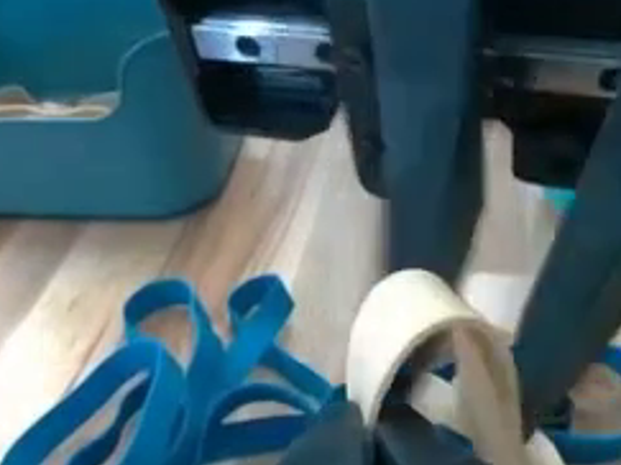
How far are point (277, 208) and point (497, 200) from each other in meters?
0.131

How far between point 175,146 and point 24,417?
0.173m

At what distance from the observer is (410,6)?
0.154 metres

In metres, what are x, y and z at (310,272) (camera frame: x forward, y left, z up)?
(0.449, 0.000, -0.022)

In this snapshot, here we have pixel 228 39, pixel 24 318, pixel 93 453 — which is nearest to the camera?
pixel 228 39

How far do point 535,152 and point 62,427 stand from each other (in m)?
0.249

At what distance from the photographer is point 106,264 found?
46.4 centimetres

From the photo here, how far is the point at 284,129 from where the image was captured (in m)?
0.216

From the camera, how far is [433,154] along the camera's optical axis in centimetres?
14.3

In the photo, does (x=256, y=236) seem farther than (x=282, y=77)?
Yes

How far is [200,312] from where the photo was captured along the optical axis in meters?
0.389

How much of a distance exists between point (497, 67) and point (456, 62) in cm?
2.5

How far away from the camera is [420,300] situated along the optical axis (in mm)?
118

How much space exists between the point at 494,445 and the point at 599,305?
0.029 m

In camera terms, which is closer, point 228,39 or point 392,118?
point 392,118

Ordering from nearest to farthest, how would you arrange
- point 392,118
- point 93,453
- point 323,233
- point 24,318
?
point 392,118
point 93,453
point 24,318
point 323,233

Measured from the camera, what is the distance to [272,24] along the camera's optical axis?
19.0 cm

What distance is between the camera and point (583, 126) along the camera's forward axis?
0.182 metres

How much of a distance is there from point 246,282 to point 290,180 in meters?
0.129

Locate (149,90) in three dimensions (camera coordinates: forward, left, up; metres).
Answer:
(0.439, 0.084, 0.073)

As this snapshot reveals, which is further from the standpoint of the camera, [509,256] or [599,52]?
[509,256]

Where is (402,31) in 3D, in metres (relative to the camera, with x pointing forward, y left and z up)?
(0.154, -0.017, 0.036)

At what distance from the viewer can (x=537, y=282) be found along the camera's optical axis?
5.01 inches
